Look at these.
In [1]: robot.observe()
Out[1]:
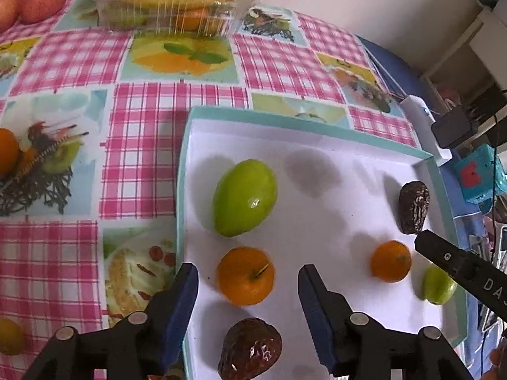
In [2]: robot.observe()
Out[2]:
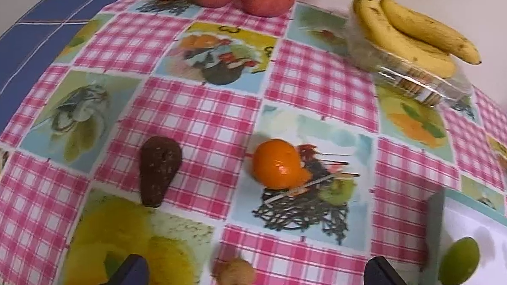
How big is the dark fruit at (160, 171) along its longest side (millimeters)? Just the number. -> 53
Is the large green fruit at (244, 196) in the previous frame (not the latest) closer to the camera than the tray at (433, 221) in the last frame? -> Yes.
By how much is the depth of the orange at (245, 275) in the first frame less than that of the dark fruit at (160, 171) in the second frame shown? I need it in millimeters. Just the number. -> 39
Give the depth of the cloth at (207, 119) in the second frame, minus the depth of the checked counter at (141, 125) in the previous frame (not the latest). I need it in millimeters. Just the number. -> 41
